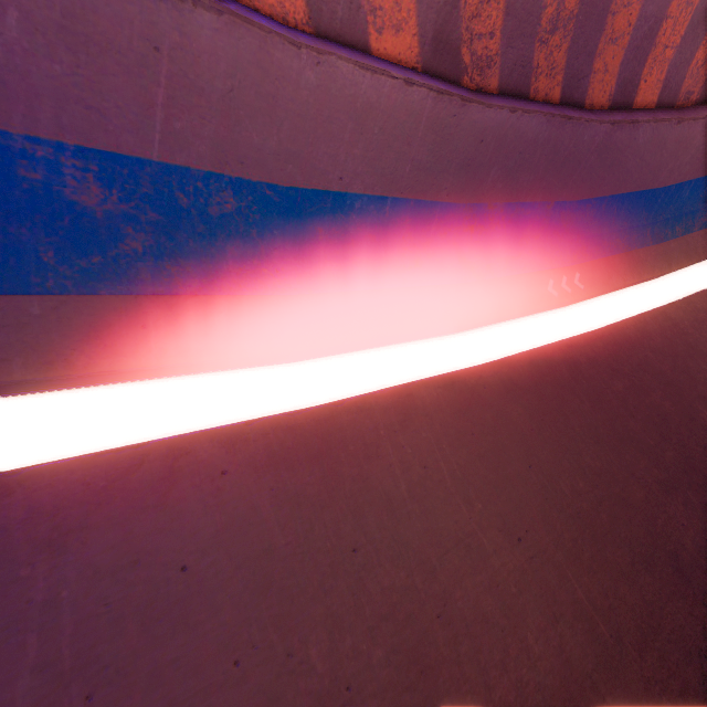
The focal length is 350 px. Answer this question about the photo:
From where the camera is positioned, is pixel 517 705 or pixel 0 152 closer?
pixel 0 152

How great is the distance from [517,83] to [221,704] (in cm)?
975

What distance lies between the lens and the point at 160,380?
4559 mm

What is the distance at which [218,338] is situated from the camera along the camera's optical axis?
4.59m

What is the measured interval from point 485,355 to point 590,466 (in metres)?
2.80

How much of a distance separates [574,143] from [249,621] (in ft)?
32.7

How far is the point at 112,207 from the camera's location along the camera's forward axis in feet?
13.1

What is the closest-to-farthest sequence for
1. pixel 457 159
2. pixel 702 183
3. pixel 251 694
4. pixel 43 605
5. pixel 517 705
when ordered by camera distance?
pixel 43 605 → pixel 251 694 → pixel 517 705 → pixel 457 159 → pixel 702 183

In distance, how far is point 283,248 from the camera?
5293 mm

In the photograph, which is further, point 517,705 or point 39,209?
point 517,705

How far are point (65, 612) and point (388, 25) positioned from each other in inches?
302

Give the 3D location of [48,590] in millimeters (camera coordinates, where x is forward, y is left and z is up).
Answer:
(2938, 2538, -1969)

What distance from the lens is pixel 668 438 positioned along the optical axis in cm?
739

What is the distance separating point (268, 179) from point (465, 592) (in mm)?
5987

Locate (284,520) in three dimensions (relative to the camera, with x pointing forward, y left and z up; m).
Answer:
(4.07, 0.79, -1.93)

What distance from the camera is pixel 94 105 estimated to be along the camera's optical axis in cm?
358

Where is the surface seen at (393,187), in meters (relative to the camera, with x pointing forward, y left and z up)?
(5.95, -0.68, 2.80)

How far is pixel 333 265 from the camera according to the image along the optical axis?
5727 mm

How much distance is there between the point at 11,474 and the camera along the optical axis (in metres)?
3.20

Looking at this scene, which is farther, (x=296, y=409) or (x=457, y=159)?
(x=457, y=159)

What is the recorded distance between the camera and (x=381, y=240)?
20.4 feet

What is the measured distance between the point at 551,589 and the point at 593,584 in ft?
2.70

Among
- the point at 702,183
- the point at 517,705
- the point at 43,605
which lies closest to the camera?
the point at 43,605
